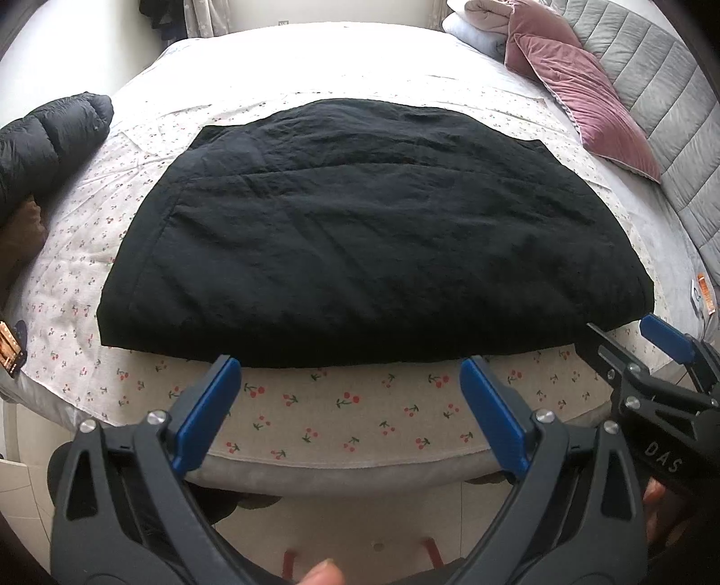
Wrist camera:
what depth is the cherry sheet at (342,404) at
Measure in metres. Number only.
0.215
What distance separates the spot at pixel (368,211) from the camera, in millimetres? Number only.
228
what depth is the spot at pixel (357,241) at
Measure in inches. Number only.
8.3
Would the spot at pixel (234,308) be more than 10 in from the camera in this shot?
no
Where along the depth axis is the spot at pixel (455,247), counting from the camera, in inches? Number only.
8.5
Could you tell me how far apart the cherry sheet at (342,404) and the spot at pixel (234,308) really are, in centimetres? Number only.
11.6
